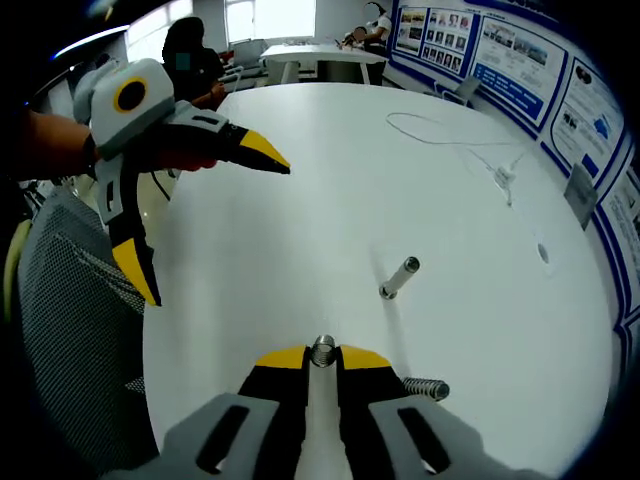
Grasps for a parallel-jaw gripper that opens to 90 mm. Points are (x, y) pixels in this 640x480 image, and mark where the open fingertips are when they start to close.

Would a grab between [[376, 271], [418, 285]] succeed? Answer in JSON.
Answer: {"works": true}

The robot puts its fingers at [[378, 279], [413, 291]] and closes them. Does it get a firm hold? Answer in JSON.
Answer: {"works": true}

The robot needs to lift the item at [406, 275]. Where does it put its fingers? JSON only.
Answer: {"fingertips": [[374, 257], [419, 305]]}

